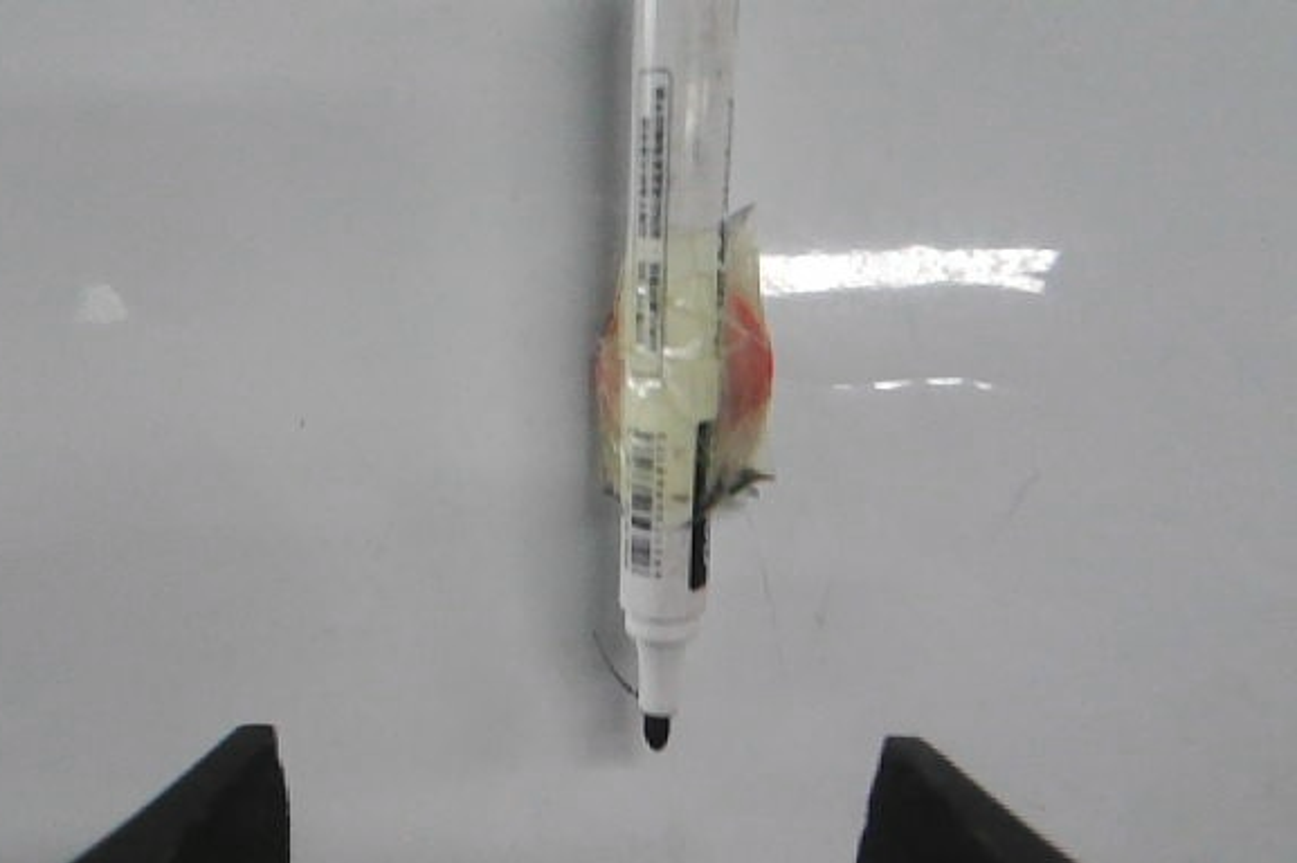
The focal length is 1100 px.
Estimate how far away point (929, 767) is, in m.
0.105
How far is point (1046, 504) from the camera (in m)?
0.202
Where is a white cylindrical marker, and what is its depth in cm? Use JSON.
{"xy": [684, 39], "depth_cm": 16.4}
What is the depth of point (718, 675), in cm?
20.7
